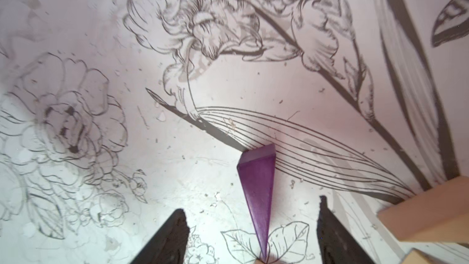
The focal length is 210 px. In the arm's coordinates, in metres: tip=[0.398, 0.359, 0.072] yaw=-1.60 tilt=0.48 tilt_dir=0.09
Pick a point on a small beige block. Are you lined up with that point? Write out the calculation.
Small beige block: at (459, 212)
Going straight down, the gripper lands at: (255, 191)
Gap right in the picture ≈ 0.120 m
Gap up in the picture ≈ -0.008 m
Picture right, in the arm's axes = (cos(yaw), sin(yaw)) = (cos(-1.60), sin(-1.60)) = (-0.029, -1.000)
Picture up, in the arm's axes = (-sin(yaw), cos(yaw)) = (1.000, -0.029)
Move = gap right · picture right + gap up · picture up = 0.120 · (-0.029, -1.000) + (-0.008) · (1.000, -0.029) = (-0.011, -0.120) m
Target = tip + move = (0.398, 0.359) + (-0.011, -0.120) = (0.387, 0.239) m
Distance to move = √((-0.011)² + (-0.120)²) = 0.121 m
Lined up (within 0.02 m)? 0.121 ≥ 0.02, so no
